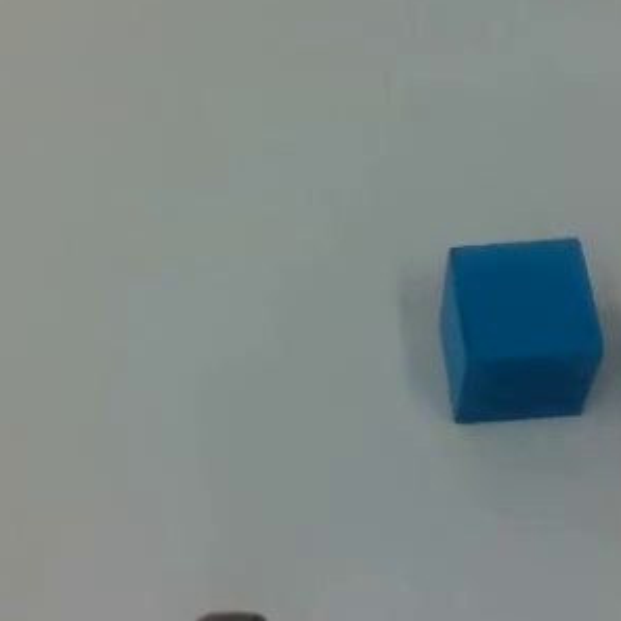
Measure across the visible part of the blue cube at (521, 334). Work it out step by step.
Actual span ≈ 6.5 cm
Opposite edges: (514, 242), (528, 417)
Span in the image = √((528 − 514)² + (417 − 242)²) = 176 px
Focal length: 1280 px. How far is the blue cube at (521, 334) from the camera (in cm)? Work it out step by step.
Depth = focal length × actual span / span in the image = 1280 × 6.5 / 176 = 47.3 cm
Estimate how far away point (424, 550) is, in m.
0.457
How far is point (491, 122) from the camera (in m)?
0.566
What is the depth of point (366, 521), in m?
0.464
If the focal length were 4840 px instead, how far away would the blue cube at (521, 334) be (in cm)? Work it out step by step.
Depth = focal length × actual span / span in the image = 4840 × 6.5 / 176 = 178.8 cm
